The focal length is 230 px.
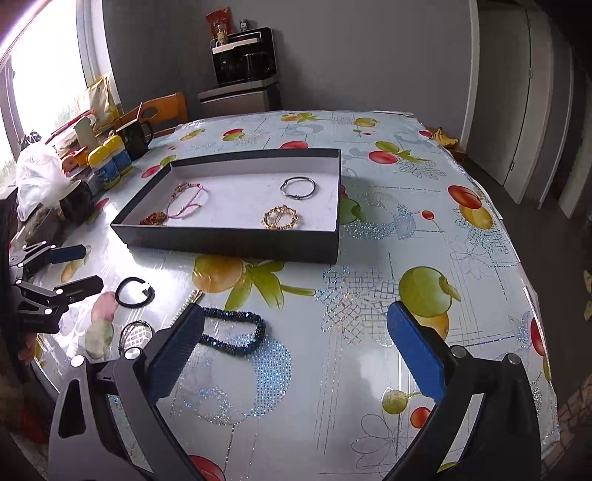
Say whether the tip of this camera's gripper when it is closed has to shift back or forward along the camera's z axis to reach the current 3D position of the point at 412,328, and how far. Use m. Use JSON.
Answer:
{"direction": "back", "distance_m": 0.048}

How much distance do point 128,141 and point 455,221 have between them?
0.772 metres

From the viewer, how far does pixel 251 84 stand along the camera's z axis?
935mm

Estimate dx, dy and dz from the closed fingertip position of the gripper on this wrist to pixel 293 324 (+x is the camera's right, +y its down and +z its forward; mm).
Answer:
(-1, 28, 43)

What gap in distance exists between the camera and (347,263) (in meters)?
0.207

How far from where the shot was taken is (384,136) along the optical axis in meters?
0.420

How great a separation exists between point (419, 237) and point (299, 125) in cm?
40.7

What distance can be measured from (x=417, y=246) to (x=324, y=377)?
158 mm

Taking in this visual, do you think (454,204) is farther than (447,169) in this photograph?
No

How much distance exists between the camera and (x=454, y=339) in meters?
0.139

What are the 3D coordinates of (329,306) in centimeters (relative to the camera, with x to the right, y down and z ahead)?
(2.9, 5.2, 17.9)

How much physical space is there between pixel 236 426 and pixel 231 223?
0.212m

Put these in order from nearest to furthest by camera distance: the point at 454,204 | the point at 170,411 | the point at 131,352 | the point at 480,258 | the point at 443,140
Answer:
1. the point at 131,352
2. the point at 170,411
3. the point at 480,258
4. the point at 454,204
5. the point at 443,140

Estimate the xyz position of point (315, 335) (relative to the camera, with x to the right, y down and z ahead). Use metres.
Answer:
(0.017, 0.071, 0.164)

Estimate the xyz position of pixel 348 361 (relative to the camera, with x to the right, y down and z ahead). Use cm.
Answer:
(4.0, 8.6, 14.6)

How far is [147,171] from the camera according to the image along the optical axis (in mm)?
441

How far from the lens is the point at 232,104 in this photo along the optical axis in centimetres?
100.4

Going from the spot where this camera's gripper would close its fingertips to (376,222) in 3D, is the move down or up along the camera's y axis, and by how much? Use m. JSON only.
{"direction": "up", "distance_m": 0.059}

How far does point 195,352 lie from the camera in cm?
15.9

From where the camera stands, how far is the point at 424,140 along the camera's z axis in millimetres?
409

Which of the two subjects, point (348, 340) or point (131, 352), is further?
point (348, 340)

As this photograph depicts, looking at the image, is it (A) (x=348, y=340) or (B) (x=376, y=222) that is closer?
(A) (x=348, y=340)

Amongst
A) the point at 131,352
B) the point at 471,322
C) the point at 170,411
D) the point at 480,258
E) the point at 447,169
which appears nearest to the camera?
the point at 131,352

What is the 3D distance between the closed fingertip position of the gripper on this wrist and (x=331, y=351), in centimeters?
5.7

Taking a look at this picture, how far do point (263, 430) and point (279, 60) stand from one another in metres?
1.563

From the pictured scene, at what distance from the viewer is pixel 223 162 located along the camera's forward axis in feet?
1.092

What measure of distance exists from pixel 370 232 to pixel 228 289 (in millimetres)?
155
